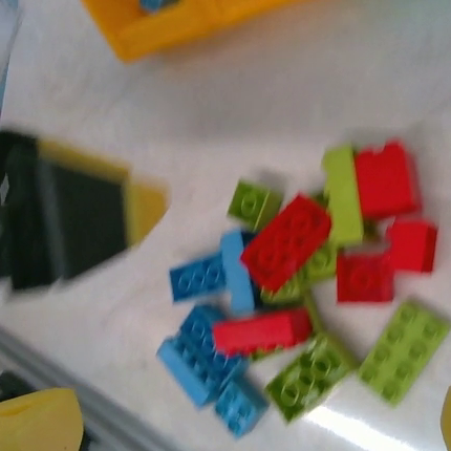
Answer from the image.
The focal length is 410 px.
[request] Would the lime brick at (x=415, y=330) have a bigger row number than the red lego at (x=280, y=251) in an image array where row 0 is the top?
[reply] yes
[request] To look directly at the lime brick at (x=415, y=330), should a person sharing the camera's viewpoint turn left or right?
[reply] right
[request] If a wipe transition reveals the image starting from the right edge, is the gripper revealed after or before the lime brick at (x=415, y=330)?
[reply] after
